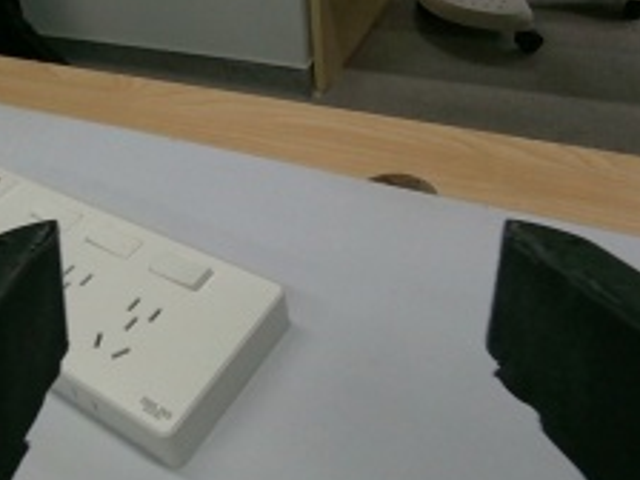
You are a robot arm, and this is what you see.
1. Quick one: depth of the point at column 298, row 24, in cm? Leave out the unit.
148.6
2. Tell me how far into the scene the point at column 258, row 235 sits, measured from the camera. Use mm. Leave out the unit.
338
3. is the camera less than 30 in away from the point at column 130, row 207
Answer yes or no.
Yes
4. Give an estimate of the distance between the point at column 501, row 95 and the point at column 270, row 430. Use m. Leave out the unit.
1.449
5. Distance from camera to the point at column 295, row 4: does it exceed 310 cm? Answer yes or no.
No
